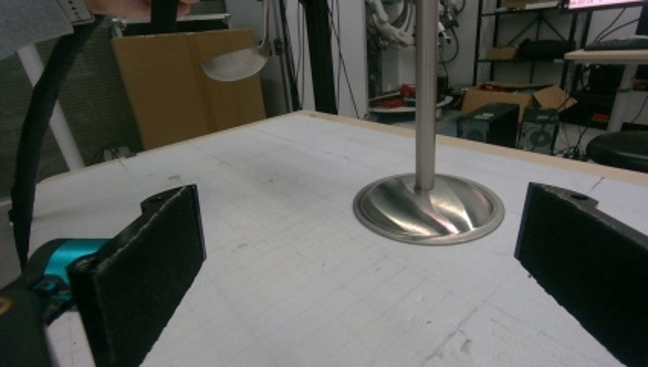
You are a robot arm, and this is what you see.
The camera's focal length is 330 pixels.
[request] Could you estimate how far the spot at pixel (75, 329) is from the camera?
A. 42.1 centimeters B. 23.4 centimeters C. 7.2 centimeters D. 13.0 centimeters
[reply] B
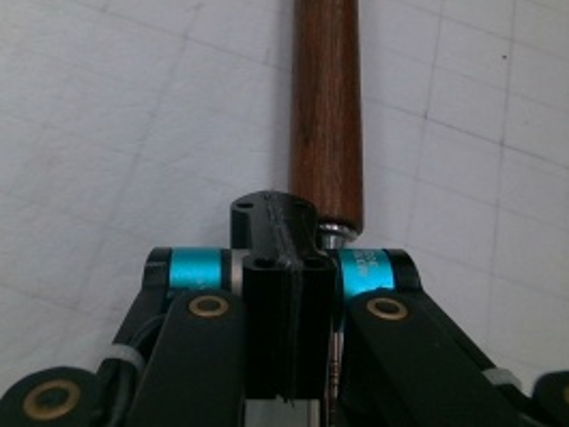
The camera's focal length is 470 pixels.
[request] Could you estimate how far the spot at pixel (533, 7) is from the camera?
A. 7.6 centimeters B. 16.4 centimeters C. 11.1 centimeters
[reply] B
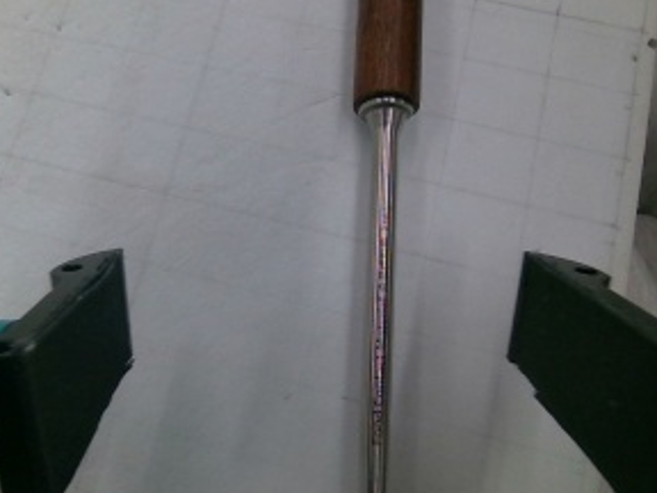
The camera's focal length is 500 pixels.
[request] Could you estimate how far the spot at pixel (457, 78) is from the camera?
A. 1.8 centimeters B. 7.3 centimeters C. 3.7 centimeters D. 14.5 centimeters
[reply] D
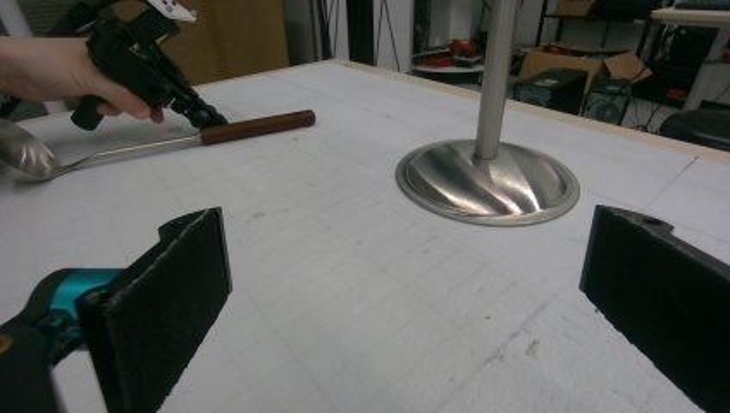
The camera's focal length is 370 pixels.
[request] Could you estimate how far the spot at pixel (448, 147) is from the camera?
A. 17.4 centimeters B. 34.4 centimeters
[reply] B
